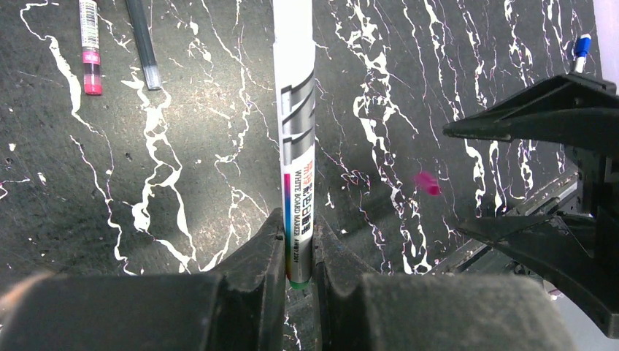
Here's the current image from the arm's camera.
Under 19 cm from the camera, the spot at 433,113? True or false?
false
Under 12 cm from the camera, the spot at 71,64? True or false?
false
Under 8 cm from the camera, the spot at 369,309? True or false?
true
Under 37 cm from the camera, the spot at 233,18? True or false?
true
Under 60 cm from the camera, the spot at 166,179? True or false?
true
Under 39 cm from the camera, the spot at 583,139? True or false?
true
